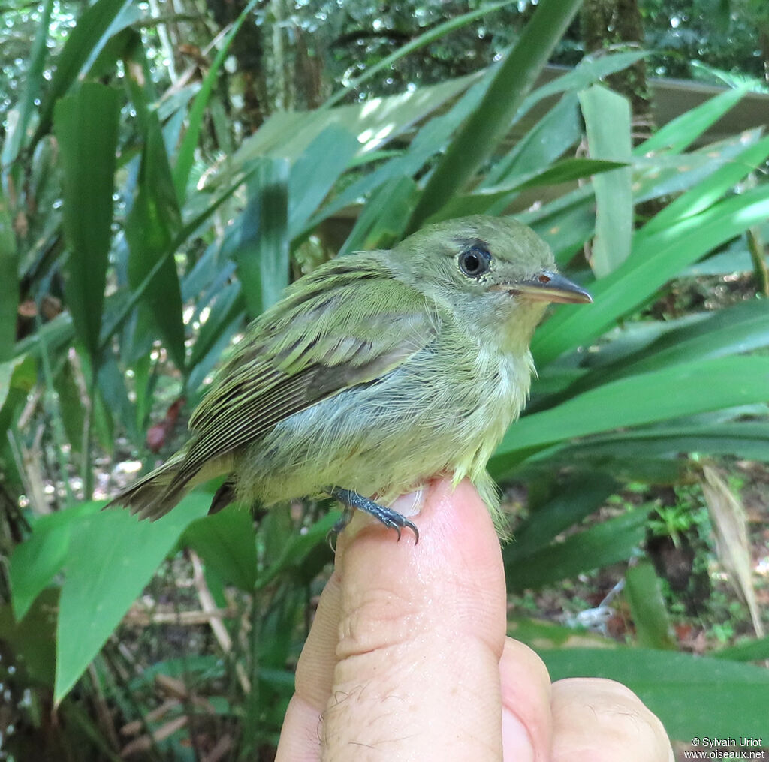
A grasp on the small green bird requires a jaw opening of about 4 cm.
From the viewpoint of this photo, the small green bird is 12 cm away.
